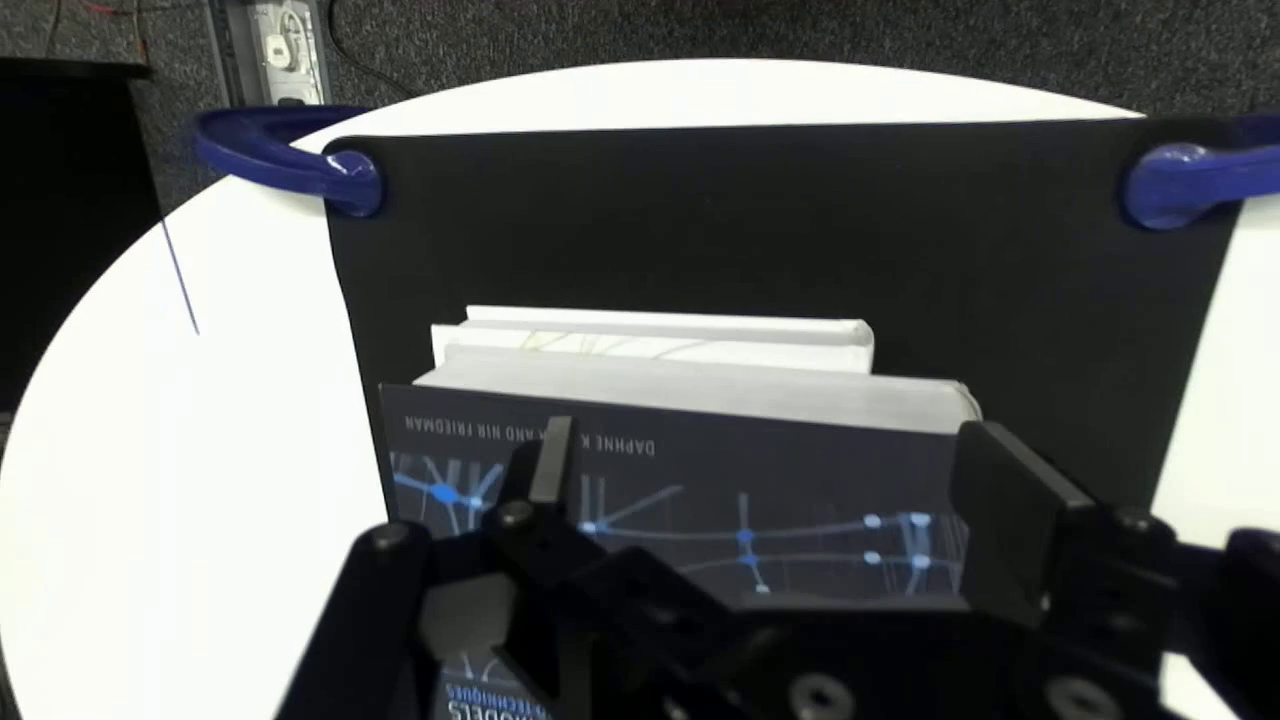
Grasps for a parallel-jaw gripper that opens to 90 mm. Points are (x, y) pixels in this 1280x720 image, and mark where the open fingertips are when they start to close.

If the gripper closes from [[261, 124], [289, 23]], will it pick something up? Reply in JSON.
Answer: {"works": false, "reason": "finger_hits_object"}

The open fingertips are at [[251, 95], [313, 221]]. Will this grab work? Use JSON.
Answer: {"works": true}

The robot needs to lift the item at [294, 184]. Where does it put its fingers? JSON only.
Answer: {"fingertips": [[275, 193], [293, 119]]}

